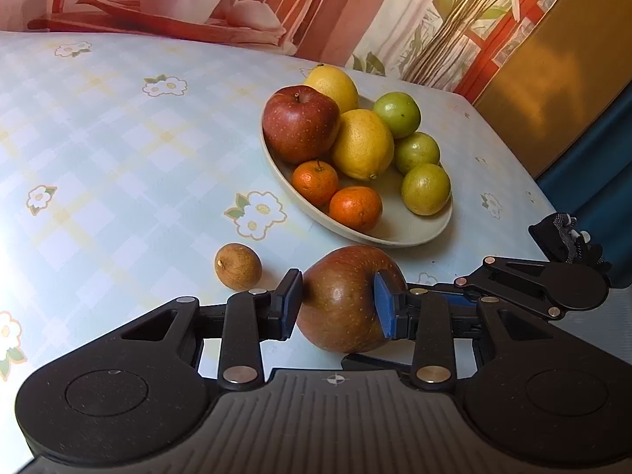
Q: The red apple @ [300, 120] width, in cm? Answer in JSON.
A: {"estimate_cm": 5.9}
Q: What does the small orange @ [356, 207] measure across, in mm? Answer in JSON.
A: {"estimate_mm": 37}
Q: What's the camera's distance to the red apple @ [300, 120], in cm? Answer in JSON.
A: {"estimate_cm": 23.1}
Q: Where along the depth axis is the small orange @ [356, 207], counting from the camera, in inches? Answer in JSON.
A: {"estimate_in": 9.1}
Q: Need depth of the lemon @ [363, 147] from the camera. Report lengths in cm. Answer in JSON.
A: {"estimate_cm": 25.9}
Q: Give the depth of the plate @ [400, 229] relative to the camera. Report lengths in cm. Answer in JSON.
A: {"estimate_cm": 28.4}
